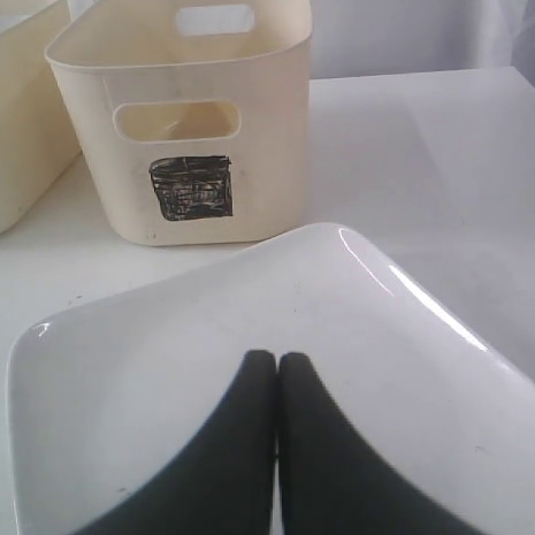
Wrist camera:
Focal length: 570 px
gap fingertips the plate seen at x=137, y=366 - 9 in.
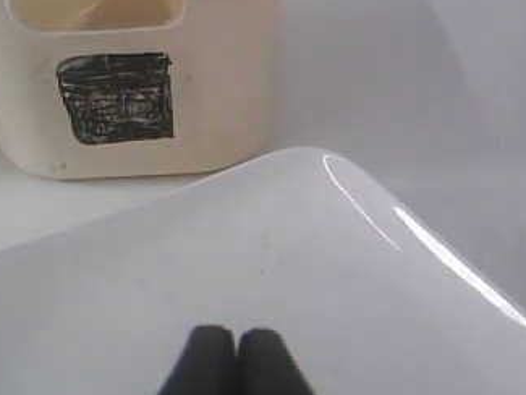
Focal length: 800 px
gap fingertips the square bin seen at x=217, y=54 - 10 in.
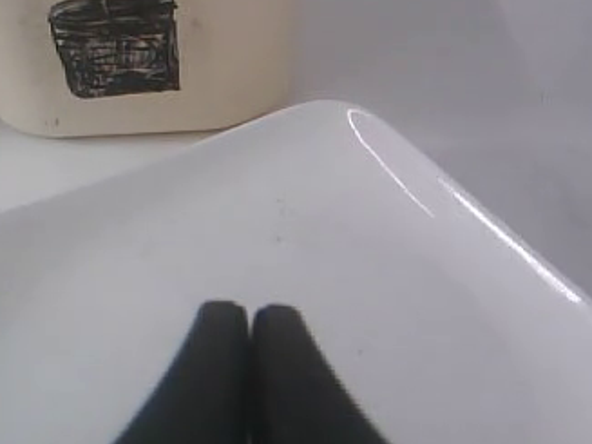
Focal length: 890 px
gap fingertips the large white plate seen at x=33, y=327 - 9 in.
